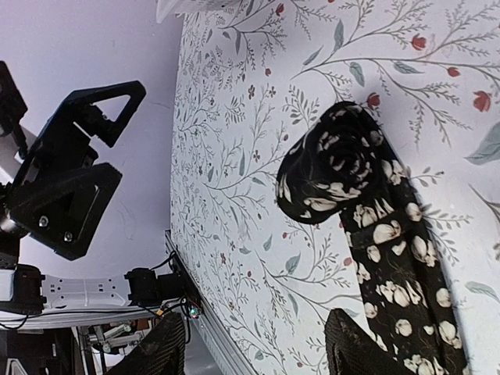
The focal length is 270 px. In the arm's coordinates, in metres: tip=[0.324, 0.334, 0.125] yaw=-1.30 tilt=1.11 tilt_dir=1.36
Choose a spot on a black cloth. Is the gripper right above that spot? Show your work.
Black cloth: pixel (342, 168)
Where the gripper would land: (398, 266)
Error right in the picture ≈ -0.020 m
Error up in the picture ≈ 0.060 m
Picture right, in the arm's axes = (cos(yaw), sin(yaw)) = (cos(-1.30), sin(-1.30)) = (0.267, -0.964)
Picture up, in the arm's axes = (-sin(yaw), cos(yaw)) = (0.964, 0.267)
Move = error right × picture right + error up × picture up = -0.020 × (0.267, -0.964) + 0.060 × (0.964, 0.267) = (0.052, 0.035) m
Goal = tip + move = (0.324, 0.334) + (0.052, 0.035) = (0.376, 0.369) m
Distance to move = √(0.052² + 0.035²) = 0.063 m
Lined up (within 0.02 m)? 0.063 ≥ 0.02, so no
